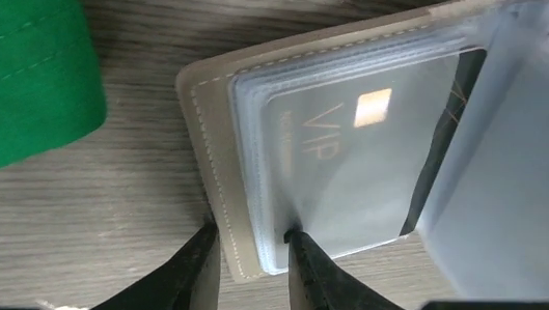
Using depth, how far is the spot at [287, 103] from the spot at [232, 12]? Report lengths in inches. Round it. Approx. 1 inch
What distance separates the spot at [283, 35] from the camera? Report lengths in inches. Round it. Approx. 4 inches
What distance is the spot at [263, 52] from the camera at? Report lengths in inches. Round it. Approx. 4 inches
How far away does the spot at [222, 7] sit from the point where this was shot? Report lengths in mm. Approx. 96 millimeters
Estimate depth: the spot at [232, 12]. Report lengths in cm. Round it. Approx. 10 centimeters
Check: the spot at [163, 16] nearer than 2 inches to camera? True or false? False
